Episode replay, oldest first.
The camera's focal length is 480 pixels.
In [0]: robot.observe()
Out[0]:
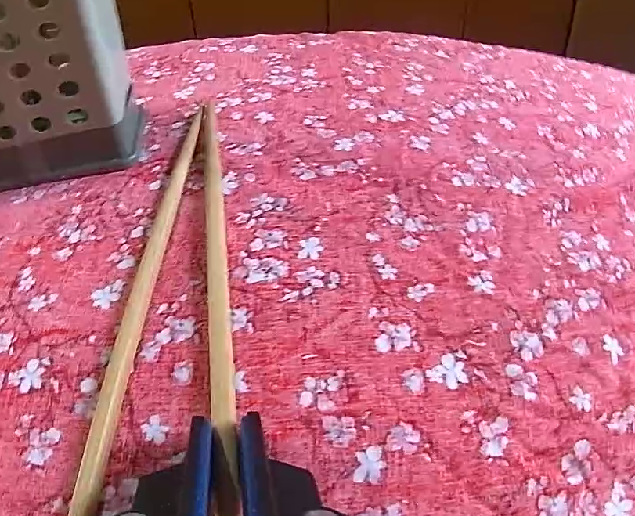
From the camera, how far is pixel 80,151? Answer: roughly 0.196 m
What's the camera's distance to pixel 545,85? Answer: roughly 0.290 m
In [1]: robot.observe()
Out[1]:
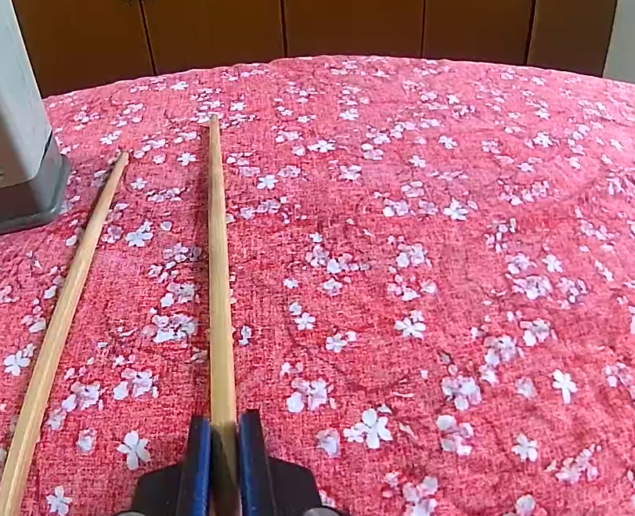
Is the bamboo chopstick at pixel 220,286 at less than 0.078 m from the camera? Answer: no
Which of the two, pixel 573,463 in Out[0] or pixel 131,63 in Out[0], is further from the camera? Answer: pixel 131,63 in Out[0]
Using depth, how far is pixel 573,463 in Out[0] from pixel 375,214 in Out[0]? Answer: roughly 0.114 m
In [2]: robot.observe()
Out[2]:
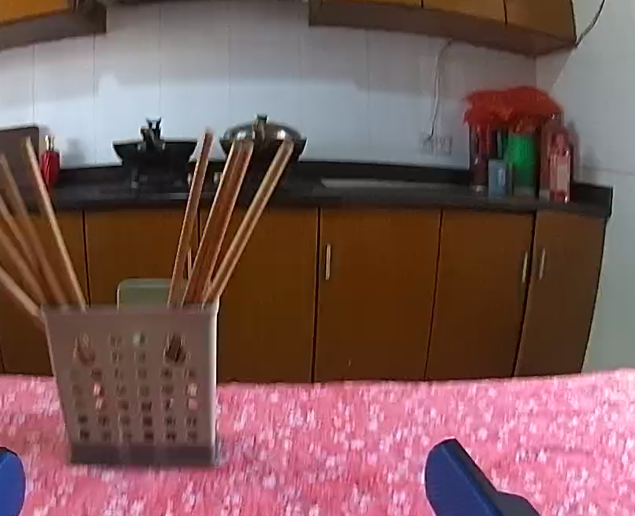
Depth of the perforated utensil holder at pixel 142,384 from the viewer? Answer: roughly 0.336 m
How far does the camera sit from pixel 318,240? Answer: roughly 1.535 m
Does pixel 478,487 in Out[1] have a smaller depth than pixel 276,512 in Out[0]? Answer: no
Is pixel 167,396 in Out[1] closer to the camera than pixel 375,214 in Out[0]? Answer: yes
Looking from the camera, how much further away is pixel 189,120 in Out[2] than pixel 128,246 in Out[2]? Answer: roughly 0.493 m
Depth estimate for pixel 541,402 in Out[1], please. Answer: roughly 0.131 m
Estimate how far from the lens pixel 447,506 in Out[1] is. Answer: roughly 0.109 m
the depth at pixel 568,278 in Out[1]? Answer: roughly 0.173 m
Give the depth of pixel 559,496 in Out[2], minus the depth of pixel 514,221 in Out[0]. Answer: 0.146 m
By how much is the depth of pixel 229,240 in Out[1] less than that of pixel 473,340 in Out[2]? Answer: 1.509 m
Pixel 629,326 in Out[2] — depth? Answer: roughly 1.525 m
